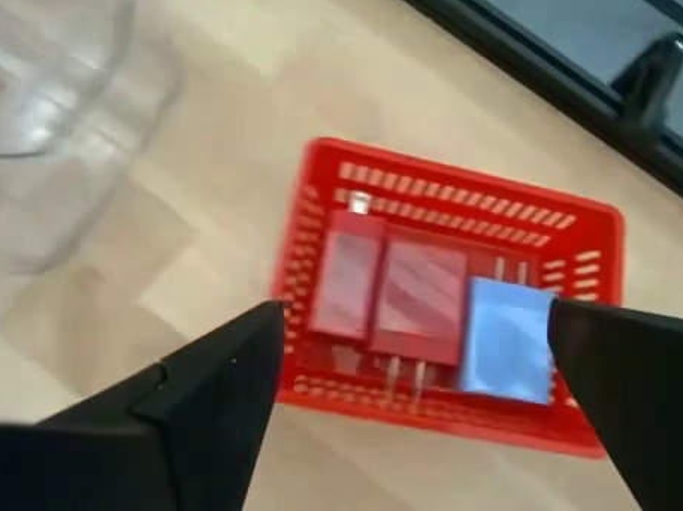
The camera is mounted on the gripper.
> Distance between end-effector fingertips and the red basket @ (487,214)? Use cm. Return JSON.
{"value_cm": 14.8}
